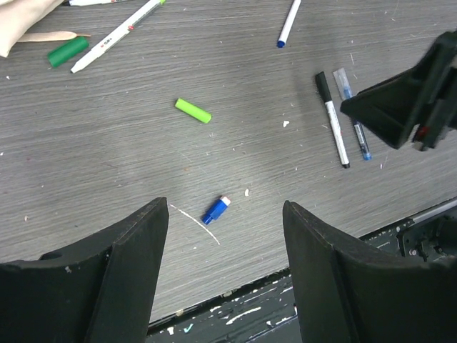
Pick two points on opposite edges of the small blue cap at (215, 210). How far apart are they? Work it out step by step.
Actual size ≈ 4.0 cm
Edge pixels: (204, 223), (227, 198)
Size in the image = √((227 − 204)² + (223 − 198)²) = 34 px
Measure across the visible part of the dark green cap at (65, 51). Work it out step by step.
Actual size ≈ 4.2 cm
Edge pixels: (49, 61), (86, 39)
Size in the image = √((86 − 49)² + (61 − 39)²) = 43 px
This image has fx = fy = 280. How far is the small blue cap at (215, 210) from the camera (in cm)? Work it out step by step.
Depth = focal length × actual size / size in the image = 280 × 4.0 / 34 = 32.9 cm
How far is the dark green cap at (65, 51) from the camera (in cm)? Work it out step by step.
Depth = focal length × actual size / size in the image = 280 × 4.2 / 43 = 27.3 cm
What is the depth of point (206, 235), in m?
0.34
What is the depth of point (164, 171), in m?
0.32
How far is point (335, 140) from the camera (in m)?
0.40
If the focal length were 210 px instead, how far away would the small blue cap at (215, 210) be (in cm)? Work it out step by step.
Depth = focal length × actual size / size in the image = 210 × 4.0 / 34 = 24.7 cm
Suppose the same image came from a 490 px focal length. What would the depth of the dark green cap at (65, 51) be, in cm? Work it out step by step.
Depth = focal length × actual size / size in the image = 490 × 4.2 / 43 = 47.9 cm
